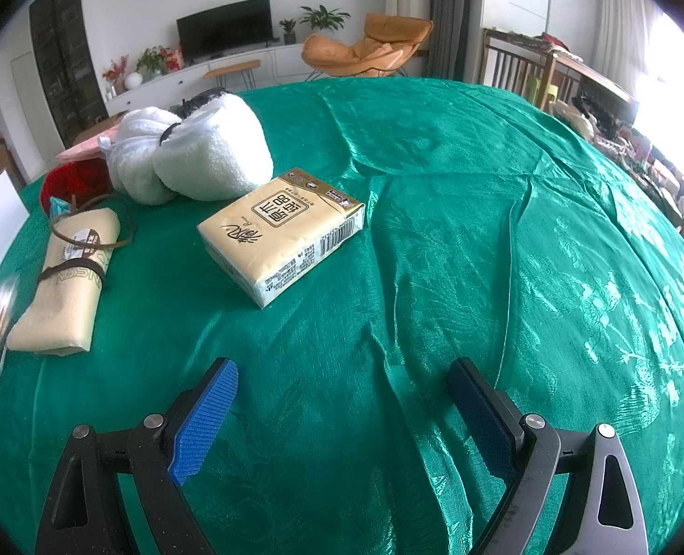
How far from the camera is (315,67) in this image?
55.35 inches

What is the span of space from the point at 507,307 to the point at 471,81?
7.923ft

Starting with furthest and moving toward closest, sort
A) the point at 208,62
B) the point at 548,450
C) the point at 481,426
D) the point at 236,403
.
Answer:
the point at 208,62, the point at 236,403, the point at 481,426, the point at 548,450

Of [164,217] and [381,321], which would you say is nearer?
[381,321]

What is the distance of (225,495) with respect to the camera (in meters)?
0.081

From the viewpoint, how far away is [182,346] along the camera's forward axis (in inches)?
4.78

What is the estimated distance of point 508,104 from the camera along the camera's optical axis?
374 millimetres

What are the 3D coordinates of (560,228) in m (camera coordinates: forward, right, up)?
(0.172, 0.168, 0.039)

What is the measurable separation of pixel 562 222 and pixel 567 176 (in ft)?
0.339

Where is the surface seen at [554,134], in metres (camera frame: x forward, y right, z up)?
(0.296, 0.311, 0.211)

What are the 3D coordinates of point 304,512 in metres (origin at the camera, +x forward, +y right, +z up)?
(0.079, -0.014, -0.086)

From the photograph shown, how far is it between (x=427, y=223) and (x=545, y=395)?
12.1 centimetres

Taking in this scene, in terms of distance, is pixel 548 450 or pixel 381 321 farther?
pixel 381 321

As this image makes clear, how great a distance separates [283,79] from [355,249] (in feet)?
8.730

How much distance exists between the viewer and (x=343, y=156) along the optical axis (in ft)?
0.739

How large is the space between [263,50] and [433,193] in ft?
8.702

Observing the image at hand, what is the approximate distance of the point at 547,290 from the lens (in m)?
0.137

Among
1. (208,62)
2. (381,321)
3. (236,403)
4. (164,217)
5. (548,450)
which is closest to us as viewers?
(548,450)

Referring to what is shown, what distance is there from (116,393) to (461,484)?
6.37 inches

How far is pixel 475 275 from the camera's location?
0.145m

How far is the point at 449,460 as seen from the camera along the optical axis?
0.291 feet

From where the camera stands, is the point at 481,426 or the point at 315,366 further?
the point at 315,366

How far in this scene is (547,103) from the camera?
3.917ft
